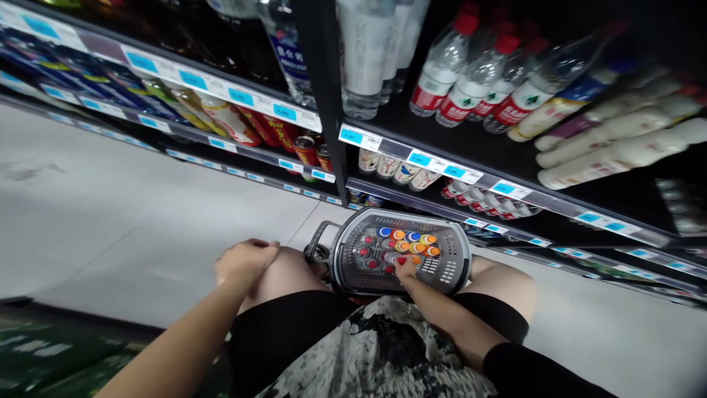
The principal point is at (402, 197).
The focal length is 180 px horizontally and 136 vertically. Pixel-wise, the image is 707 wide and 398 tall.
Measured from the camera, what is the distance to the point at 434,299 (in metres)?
0.396

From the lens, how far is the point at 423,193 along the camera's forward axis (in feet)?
2.106

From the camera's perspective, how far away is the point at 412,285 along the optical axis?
48.3 centimetres

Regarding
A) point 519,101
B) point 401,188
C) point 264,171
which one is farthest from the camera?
point 264,171

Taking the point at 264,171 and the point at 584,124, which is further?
the point at 264,171

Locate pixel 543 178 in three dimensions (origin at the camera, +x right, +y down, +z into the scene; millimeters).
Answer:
(303, -54, 377)

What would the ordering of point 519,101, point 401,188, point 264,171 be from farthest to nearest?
point 264,171, point 401,188, point 519,101

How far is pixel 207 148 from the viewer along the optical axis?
809 mm

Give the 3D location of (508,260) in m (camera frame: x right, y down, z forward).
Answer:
(0.671, 0.535, 1.110)

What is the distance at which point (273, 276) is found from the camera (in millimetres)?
362

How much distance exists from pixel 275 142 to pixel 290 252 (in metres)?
0.425

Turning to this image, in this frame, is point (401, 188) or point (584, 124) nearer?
point (584, 124)

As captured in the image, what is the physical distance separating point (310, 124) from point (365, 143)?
10.9cm

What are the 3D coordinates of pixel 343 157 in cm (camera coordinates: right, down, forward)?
(-15.1, -13.3, 44.6)

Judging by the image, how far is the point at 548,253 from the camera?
3.700 feet

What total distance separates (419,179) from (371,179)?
185 mm

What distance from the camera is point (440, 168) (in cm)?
35.9

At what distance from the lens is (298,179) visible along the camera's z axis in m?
0.865

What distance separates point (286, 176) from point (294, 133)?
465 millimetres

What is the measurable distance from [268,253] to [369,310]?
271mm

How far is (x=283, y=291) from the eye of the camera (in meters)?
0.360

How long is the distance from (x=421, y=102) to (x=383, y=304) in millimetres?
584
